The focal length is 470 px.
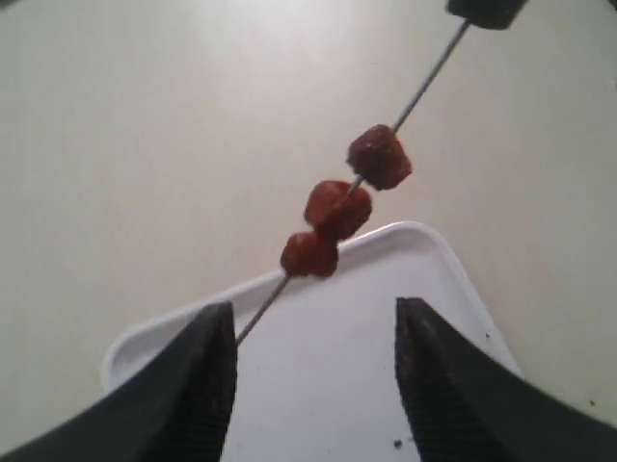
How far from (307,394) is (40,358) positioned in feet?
0.645

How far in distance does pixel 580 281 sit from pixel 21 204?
437 mm

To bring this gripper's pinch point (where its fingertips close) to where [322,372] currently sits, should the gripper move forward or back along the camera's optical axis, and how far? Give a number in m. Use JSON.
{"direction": "forward", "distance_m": 0.201}

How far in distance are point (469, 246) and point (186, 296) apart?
0.688 feet

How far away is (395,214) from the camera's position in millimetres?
357

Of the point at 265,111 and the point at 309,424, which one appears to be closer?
the point at 309,424

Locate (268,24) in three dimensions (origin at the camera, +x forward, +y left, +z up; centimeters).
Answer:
(44.7, 3.6, 17.4)

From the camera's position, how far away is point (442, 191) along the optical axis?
35.9 centimetres

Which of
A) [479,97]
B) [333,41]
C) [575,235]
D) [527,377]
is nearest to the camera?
[527,377]

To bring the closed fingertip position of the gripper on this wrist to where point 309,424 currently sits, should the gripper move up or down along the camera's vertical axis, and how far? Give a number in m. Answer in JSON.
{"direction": "down", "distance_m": 0.108}

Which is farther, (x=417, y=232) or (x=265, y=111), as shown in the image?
(x=265, y=111)

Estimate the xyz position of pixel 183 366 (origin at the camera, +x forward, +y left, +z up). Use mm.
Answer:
(86, 22, -28)

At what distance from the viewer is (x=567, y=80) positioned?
1.248 ft

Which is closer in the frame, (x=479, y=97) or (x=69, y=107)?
(x=479, y=97)

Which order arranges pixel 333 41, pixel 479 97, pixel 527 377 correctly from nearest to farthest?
pixel 527 377 → pixel 479 97 → pixel 333 41

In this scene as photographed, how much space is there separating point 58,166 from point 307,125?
22.0cm

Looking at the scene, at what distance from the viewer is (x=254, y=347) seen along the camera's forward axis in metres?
0.332

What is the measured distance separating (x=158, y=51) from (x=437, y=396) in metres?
0.442

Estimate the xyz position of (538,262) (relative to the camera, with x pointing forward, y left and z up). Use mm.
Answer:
(332, -161, -37)

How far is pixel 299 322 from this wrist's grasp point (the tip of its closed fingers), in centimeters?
22.1

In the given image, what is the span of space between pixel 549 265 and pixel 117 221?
32.6 cm

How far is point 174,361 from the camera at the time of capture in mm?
88

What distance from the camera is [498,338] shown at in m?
0.313

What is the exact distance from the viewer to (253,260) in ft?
1.173

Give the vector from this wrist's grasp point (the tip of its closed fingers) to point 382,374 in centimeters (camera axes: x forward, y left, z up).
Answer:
(19.6, -4.8, -7.8)

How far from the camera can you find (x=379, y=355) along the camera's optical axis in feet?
1.051

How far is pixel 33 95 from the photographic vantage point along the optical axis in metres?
0.454
